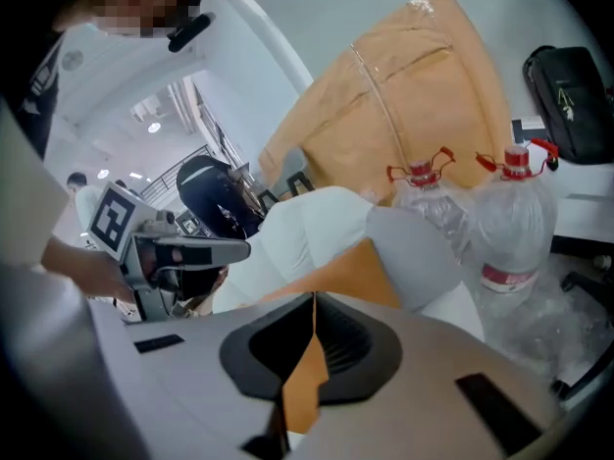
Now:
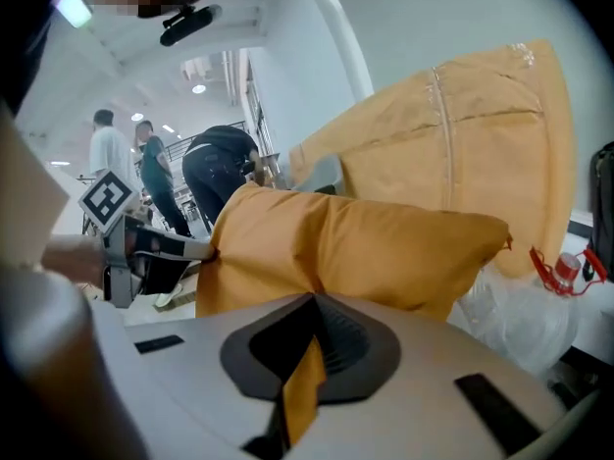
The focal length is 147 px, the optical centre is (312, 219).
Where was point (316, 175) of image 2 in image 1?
[286, 169]
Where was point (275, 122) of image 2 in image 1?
[235, 135]
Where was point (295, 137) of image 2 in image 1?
[259, 143]
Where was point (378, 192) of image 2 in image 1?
[342, 165]
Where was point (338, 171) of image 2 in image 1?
[303, 158]
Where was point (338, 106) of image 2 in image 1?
[286, 103]
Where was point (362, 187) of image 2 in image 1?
[326, 165]
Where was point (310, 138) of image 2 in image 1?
[271, 139]
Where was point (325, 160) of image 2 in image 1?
[290, 154]
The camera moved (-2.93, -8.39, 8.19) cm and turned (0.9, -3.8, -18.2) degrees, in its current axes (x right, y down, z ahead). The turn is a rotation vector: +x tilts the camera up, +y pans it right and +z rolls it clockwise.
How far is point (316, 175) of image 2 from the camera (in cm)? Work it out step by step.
In image 1: (286, 169)
Lens distortion: small
Corrected for the turn = (286, 169) rotated by (-0.9, 3.8, 18.2) degrees = (312, 168)
Disparity in y = 168 - 175 = -7 px, too small to triangulate
Estimated depth ≈ 103.9 cm
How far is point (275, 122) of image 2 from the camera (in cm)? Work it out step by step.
In image 1: (235, 135)
Lens distortion: too large to triangulate
Estimated depth ≈ 203.0 cm
